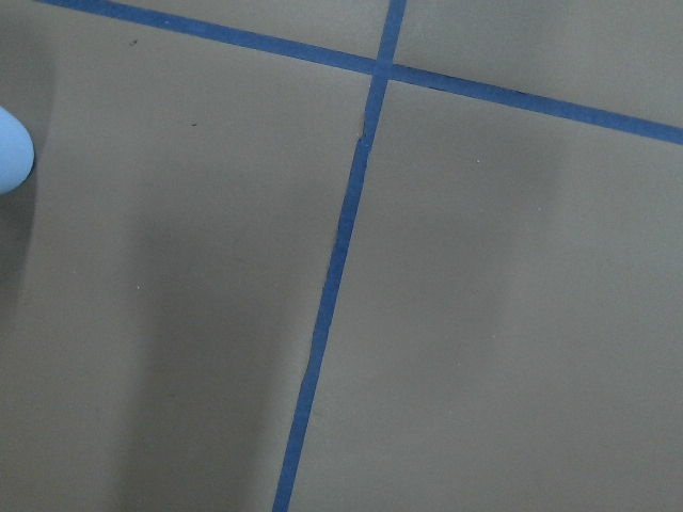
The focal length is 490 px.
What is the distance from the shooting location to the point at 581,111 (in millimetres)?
309

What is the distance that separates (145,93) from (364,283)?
0.609ft

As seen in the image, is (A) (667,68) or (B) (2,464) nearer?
(A) (667,68)

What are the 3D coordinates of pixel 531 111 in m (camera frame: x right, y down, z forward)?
(0.119, -0.090, 0.310)

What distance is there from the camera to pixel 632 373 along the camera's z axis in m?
0.316

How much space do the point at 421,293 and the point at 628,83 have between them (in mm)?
185

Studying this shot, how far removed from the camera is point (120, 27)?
0.315 meters

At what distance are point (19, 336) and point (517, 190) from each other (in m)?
0.337

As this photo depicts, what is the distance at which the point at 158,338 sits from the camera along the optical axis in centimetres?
32.3

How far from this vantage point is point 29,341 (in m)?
0.325

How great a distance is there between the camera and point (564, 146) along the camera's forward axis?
311mm

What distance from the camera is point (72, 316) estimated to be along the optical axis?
0.323 m

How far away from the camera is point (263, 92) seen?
31.4 centimetres

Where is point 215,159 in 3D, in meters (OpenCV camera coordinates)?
(-0.082, -0.061, 0.317)

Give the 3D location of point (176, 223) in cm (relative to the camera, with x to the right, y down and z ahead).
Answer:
(-10.7, -2.0, 31.9)

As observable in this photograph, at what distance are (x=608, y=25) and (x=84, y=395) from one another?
411mm

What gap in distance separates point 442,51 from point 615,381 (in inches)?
9.36

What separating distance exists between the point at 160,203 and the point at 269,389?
0.140 meters

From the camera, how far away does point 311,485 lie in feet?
1.064
